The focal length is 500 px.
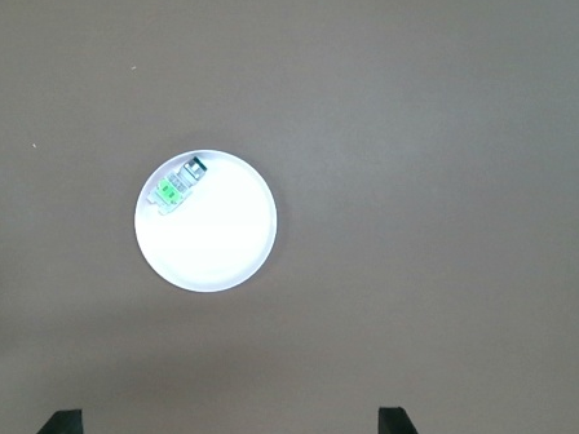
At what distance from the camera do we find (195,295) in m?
0.67

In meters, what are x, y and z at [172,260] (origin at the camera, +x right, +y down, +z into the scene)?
(-0.155, 0.058, 0.654)

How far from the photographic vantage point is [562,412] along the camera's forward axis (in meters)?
0.70

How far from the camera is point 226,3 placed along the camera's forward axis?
668 millimetres

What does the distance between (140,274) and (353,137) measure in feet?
1.11

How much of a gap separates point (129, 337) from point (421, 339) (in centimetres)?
39.7

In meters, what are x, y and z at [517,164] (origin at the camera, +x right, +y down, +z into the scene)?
(0.309, -0.071, 0.695)

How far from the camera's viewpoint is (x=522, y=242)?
695 mm

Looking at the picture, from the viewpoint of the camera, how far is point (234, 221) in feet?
2.17

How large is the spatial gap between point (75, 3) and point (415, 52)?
18.00 inches

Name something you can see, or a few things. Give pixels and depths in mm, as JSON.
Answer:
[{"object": "pink plate", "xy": [222, 246], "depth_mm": 660}]

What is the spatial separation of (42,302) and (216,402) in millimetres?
271

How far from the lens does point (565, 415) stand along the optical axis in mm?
700

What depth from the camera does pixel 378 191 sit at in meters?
0.68

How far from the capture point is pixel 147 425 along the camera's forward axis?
0.66 meters
